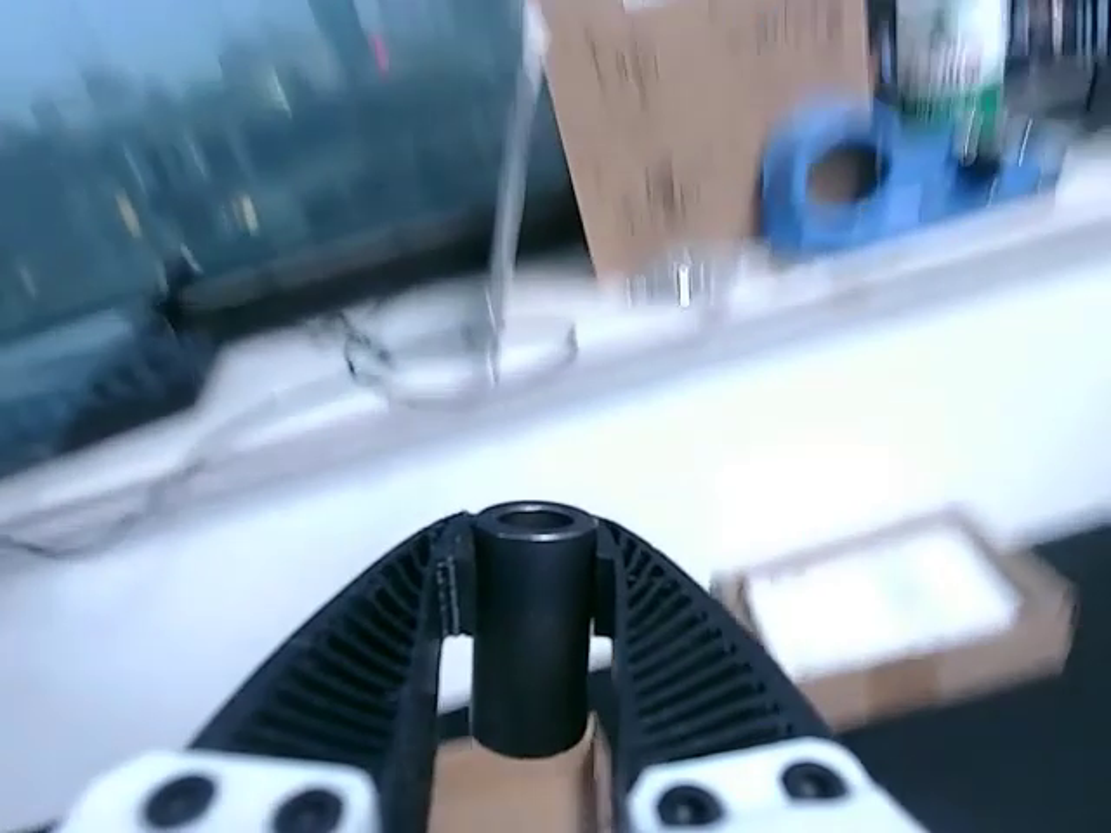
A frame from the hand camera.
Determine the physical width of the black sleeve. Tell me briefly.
Looks like 1.9 cm.
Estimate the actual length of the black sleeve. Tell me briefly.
close to 4.1 cm
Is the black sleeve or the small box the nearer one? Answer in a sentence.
Pretty sure it's the black sleeve.
